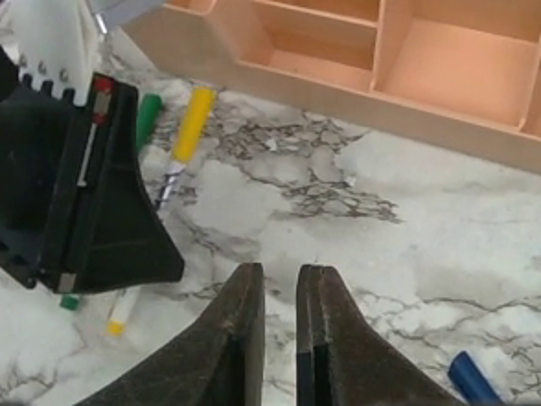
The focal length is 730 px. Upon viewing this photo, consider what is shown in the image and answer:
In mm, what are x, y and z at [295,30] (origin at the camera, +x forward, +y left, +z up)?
(406, -14, 97)

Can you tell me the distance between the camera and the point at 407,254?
1.256 feet

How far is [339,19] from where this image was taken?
1.232 feet

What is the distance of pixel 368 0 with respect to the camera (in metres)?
0.401

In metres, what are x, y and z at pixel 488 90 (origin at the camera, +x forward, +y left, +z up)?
(0.372, -0.115, 0.059)

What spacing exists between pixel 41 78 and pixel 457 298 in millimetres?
226

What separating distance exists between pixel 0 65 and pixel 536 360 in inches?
10.73

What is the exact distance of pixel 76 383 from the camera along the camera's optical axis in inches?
16.42

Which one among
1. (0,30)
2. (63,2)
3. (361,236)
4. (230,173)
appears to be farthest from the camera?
(0,30)

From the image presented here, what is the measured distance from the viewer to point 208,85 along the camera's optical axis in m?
0.460

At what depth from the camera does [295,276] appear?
0.399 meters

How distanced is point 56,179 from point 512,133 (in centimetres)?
21.2

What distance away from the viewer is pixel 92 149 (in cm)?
32.2

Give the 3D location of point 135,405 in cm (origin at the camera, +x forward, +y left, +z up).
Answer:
(7.9, 1.4, -2.2)

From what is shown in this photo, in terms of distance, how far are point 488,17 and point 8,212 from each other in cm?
25.2

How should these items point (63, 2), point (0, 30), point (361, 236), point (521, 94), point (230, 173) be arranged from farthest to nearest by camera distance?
1. point (0, 30)
2. point (230, 173)
3. point (361, 236)
4. point (521, 94)
5. point (63, 2)

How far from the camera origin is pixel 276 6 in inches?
15.31

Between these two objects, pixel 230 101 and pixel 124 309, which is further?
pixel 230 101

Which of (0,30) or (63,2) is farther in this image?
(0,30)

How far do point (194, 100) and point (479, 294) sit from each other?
195 mm

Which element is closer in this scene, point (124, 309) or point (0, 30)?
point (124, 309)

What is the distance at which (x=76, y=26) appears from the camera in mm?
298

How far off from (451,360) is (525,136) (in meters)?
0.115
